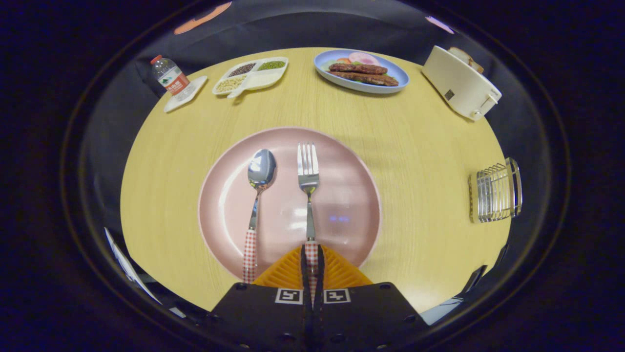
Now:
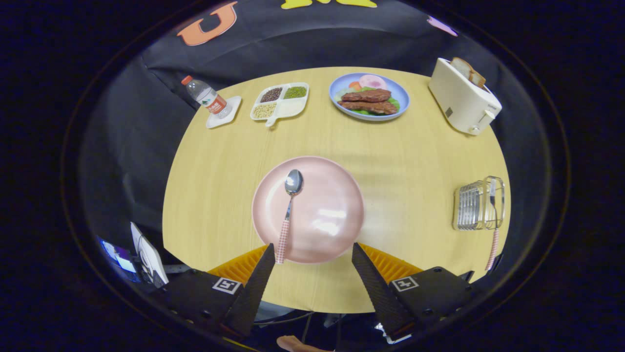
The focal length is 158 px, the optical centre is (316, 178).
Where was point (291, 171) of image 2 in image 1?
[258, 152]
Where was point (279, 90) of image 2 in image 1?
[252, 65]
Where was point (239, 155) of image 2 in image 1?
[193, 137]
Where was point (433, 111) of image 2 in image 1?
[431, 93]
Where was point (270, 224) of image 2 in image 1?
[225, 234]
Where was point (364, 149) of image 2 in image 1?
[362, 123]
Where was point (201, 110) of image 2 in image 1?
[164, 97]
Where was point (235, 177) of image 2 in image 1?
[184, 167]
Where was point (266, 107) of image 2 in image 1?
[233, 80]
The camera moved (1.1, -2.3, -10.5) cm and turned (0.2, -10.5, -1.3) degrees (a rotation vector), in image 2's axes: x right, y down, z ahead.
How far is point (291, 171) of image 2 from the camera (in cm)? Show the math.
Same point in image 1: (258, 152)
Lens distortion: too large to triangulate
Depth ≈ 29.6 cm
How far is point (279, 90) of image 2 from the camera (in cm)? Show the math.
Same point in image 1: (252, 65)
Lens distortion: too large to triangulate
Depth ≈ 38.2 cm
